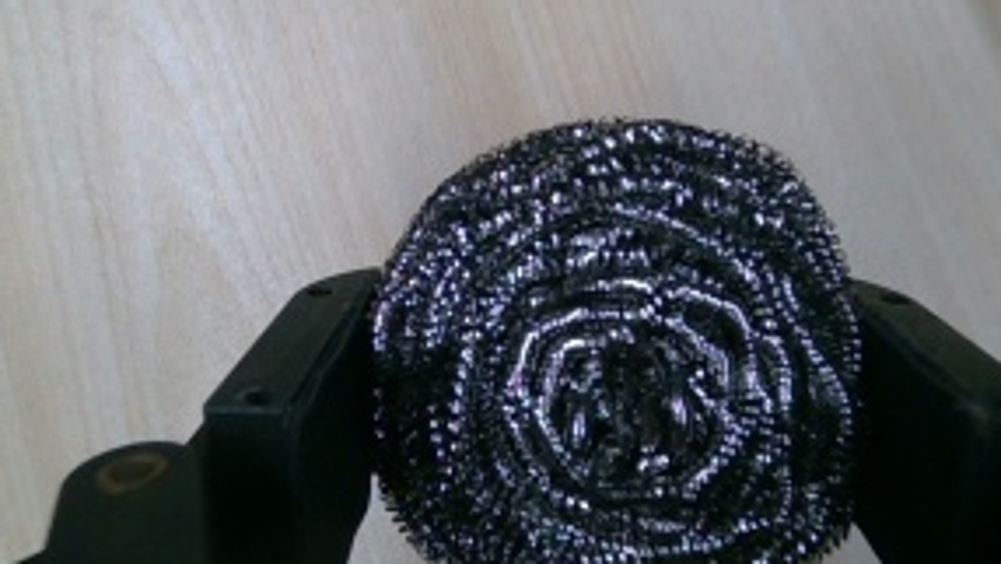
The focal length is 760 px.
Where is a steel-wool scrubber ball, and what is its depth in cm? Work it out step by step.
Position in the image: (617, 327)
Edges: (379, 383), (852, 383)
Apparent span = 852 - 379 = 473 px
Real span ≈ 4.3 cm
Depth = focal length · real span / apparent span = 760 · 4.3 / 473 = 6.9 cm
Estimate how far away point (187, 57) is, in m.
0.141
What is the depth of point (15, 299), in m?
0.139
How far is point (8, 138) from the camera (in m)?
0.141
